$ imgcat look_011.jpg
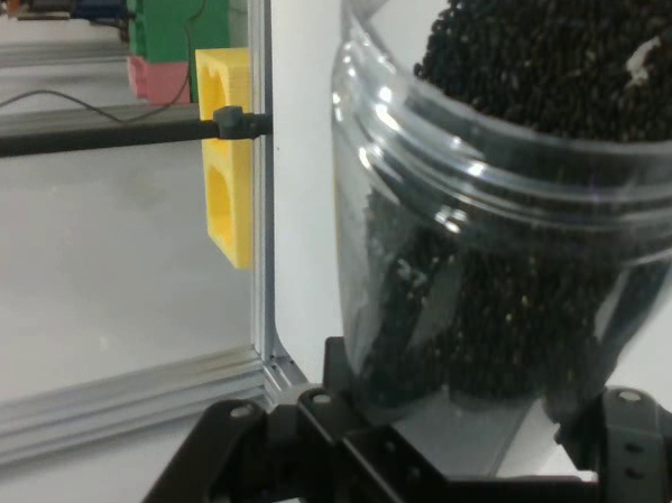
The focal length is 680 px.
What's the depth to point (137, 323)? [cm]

117.1

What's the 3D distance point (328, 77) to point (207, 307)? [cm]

70.0

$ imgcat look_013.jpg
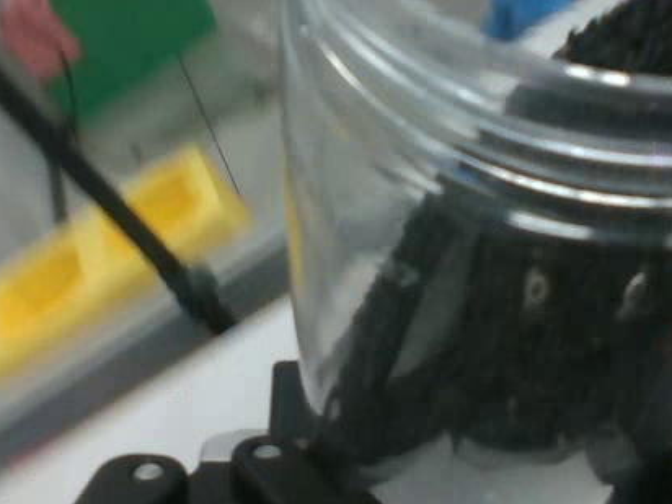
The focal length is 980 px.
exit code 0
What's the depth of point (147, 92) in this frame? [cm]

288.1

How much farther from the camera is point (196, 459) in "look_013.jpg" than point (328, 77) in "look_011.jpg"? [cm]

13.2

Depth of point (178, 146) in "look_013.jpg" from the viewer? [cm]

259.5

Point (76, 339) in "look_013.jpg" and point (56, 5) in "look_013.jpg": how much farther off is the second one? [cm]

162.0

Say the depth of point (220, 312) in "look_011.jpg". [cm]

119.5

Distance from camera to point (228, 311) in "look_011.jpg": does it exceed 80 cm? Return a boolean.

True

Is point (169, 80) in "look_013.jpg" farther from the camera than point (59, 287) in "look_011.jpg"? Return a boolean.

True

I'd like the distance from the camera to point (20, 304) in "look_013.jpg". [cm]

104.5

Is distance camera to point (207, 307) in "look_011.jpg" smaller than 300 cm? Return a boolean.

True

